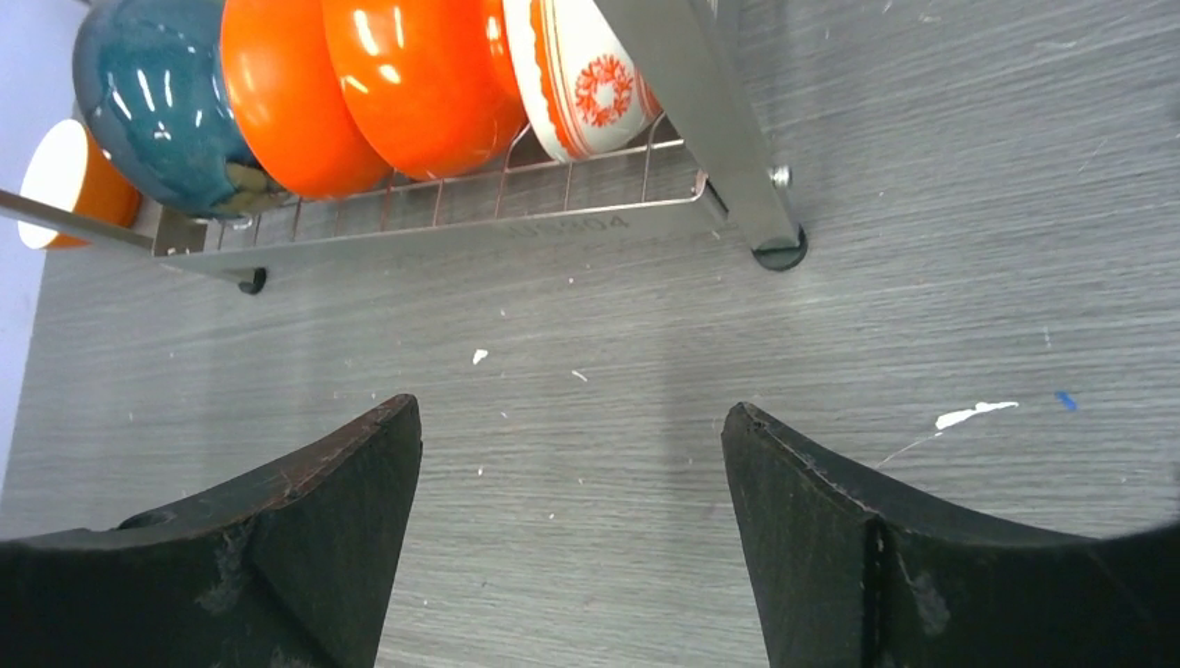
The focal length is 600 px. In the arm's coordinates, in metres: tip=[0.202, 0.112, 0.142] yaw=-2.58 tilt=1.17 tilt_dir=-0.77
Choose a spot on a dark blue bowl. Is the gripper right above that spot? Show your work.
Dark blue bowl: pixel (149, 84)
Spot straight below the gripper: (722, 443)
Error right in the image ≈ -0.218 m
Error up in the image ≈ 0.164 m
Image right, in the arm's axes = (cos(yaw), sin(yaw)) = (cos(-2.58), sin(-2.58)) = (-0.846, -0.533)
Image up, in the arm's axes = (-sin(yaw), cos(yaw)) = (0.533, -0.846)
Move = error right × image right + error up × image up = -0.218 × (-0.846, -0.533) + 0.164 × (0.533, -0.846) = (0.272, -0.023) m
Goal = tip + move = (0.202, 0.112) + (0.272, -0.023) = (0.474, 0.089) m
Length of the move = √(0.272² + (-0.023)²) = 0.273 m
Lined up (within 0.02 m)? 0.273 ≥ 0.02, so no
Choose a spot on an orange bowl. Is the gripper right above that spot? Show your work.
Orange bowl: pixel (419, 49)
Spot straight below the gripper: (722, 443)
Error right in the image ≈ -0.073 m
Error up in the image ≈ 0.143 m
Image right, in the arm's axes = (cos(yaw), sin(yaw)) = (cos(-2.58), sin(-2.58)) = (-0.846, -0.533)
Image up, in the arm's axes = (-sin(yaw), cos(yaw)) = (0.533, -0.846)
Move = error right × image right + error up × image up = -0.073 × (-0.846, -0.533) + 0.143 × (0.533, -0.846) = (0.138, -0.082) m
Goal = tip + move = (0.202, 0.112) + (0.138, -0.082) = (0.340, 0.030) m
Length of the move = √(0.138² + (-0.082)²) = 0.161 m
Lined up (within 0.02 m)? 0.161 ≥ 0.02, so no
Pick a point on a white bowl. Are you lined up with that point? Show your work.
White bowl: pixel (592, 105)
Spot straight below the gripper: (722, 443)
Error right in the image ≈ -0.009 m
Error up in the image ≈ 0.108 m
Image right, in the arm's axes = (cos(yaw), sin(yaw)) = (cos(-2.58), sin(-2.58)) = (-0.846, -0.533)
Image up, in the arm's axes = (-sin(yaw), cos(yaw)) = (0.533, -0.846)
Move = error right × image right + error up × image up = -0.009 × (-0.846, -0.533) + 0.108 × (0.533, -0.846) = (0.065, -0.087) m
Goal = tip + move = (0.202, 0.112) + (0.065, -0.087) = (0.267, 0.025) m
Length of the move = √(0.065² + (-0.087)²) = 0.109 m
Lined up (within 0.02 m)? 0.109 ≥ 0.02, so no
